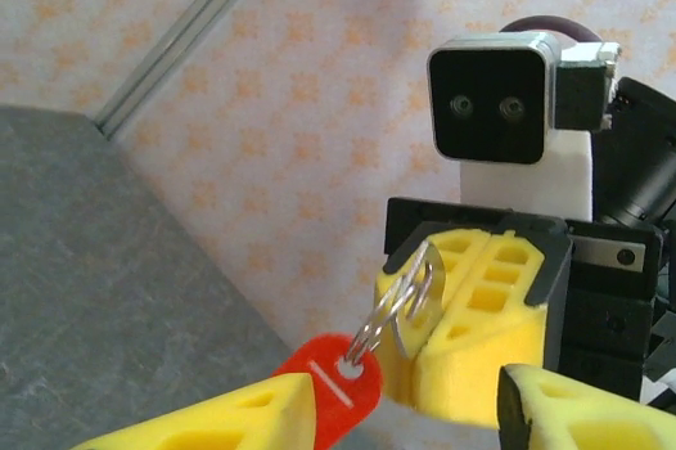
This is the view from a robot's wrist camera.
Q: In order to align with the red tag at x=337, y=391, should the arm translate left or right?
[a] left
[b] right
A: [a] left
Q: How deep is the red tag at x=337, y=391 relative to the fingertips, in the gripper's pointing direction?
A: 7 mm
